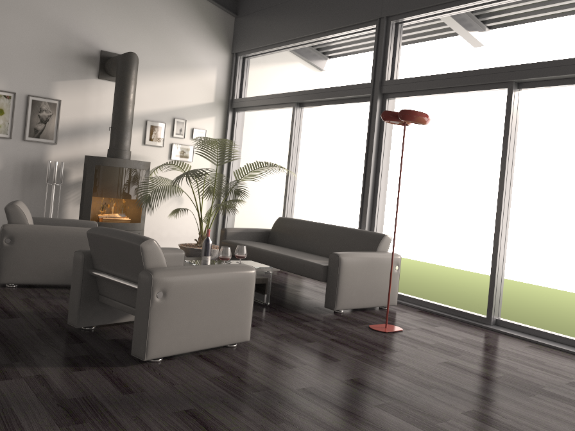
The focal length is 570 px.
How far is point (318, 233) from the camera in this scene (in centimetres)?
626

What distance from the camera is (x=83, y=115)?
756 centimetres

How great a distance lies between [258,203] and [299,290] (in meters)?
3.50

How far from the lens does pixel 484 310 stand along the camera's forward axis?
5903mm

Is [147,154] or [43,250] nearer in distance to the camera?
[43,250]

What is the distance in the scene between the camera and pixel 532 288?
788cm

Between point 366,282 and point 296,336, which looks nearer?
point 296,336

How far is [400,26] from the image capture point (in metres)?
6.26

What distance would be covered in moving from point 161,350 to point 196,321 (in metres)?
0.27

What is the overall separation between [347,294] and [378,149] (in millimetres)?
1916

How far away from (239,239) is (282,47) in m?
2.91

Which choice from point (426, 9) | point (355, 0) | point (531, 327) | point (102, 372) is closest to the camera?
point (102, 372)

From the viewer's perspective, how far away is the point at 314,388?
3182 millimetres

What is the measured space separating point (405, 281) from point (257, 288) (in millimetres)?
2797

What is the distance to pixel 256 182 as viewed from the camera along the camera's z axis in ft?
30.5

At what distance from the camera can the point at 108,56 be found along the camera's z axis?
764cm

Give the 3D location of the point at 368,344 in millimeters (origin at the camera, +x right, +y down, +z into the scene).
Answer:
(587, 938, 4180)

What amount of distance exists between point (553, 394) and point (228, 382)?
1.95 m

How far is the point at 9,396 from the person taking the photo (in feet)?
8.92

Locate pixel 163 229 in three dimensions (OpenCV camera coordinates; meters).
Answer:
(-1.82, 0.21, 8.41)

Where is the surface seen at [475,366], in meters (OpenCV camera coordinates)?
(1.27, 1.02, 3.87)

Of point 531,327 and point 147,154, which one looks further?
point 147,154

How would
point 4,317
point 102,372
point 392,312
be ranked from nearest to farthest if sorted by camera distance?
point 102,372, point 4,317, point 392,312
